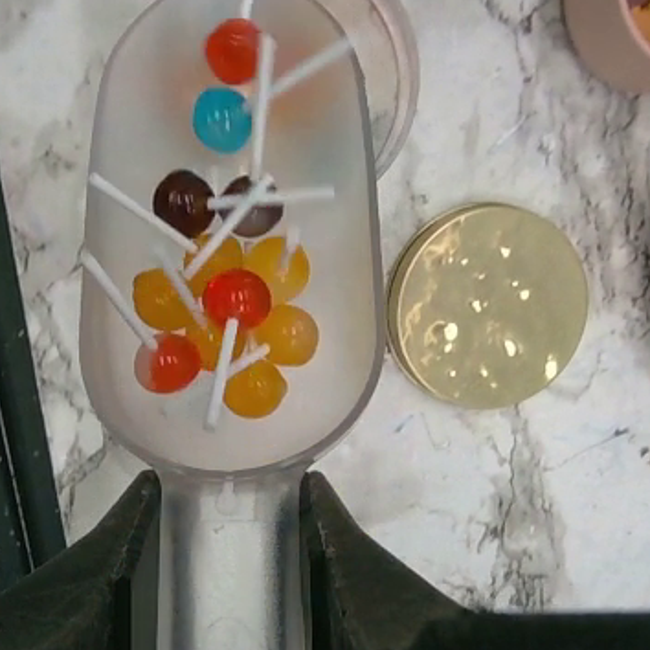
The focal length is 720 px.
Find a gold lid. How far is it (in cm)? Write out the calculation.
Pixel: (489, 289)
Edge pixels: (454, 403), (519, 210)
Size in the image = √((519 − 454)² + (403 − 210)²) = 204 px
True size ≈ 8.1 cm
Depth = focal length × true size ÷ size in the image = 720 × 8.1 ÷ 204 = 28.6 cm
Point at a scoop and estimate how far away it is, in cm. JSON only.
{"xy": [232, 643], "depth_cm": 12.4}
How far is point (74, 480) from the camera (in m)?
0.294
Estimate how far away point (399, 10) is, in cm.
27.1
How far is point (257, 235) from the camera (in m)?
0.134
